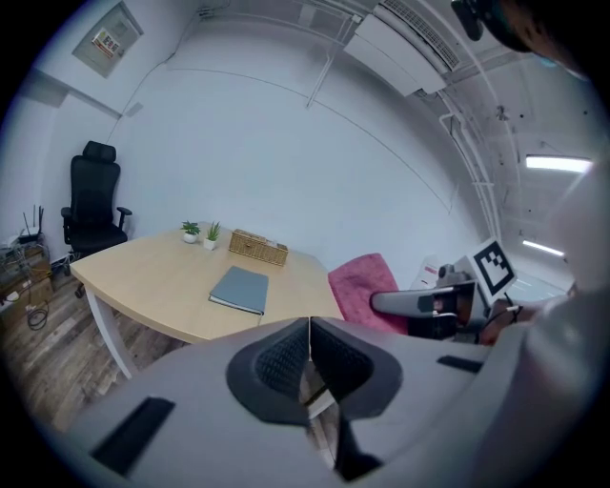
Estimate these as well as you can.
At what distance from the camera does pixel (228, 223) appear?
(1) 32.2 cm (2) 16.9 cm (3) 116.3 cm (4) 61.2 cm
(3)
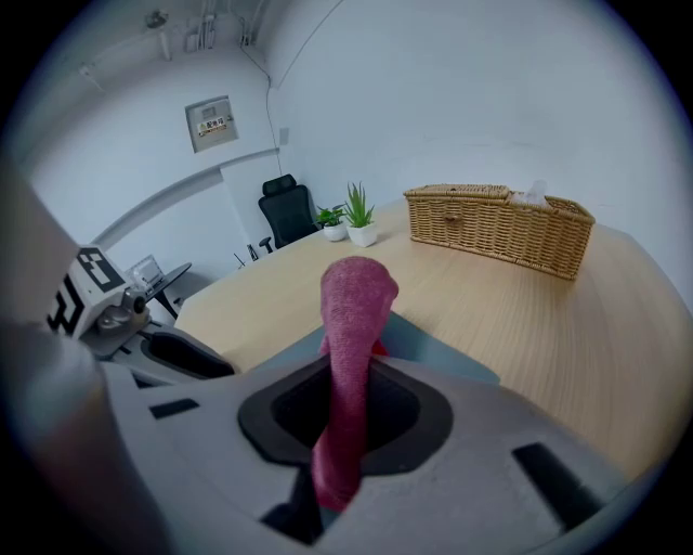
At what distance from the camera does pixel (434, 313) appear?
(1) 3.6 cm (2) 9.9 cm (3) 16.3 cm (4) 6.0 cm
(3)
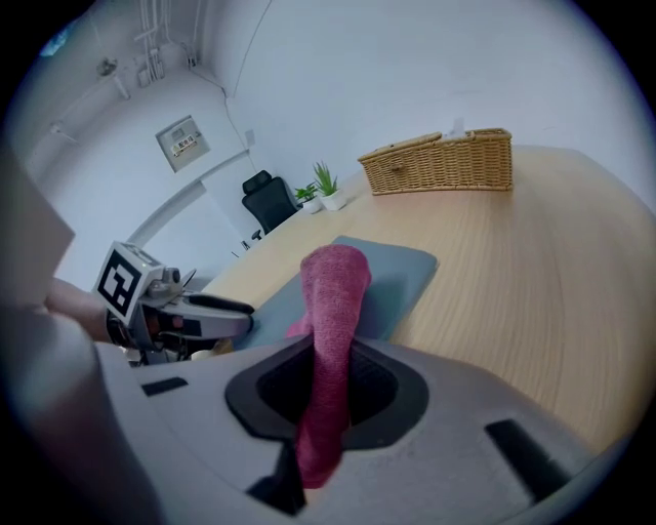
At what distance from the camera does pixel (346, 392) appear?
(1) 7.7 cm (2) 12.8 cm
(1)
